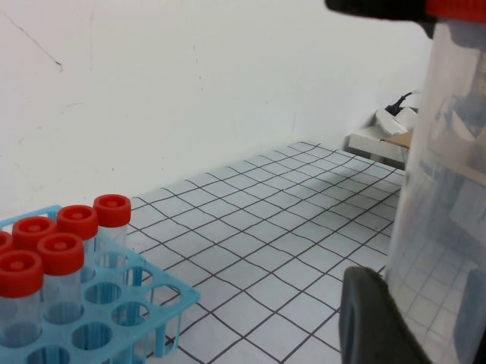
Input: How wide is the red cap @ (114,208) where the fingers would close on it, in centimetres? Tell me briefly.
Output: The physical width of the red cap @ (114,208) comes out to 2.6 centimetres.
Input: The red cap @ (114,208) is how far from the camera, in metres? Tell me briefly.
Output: The range from the camera to the red cap @ (114,208) is 0.376 metres.
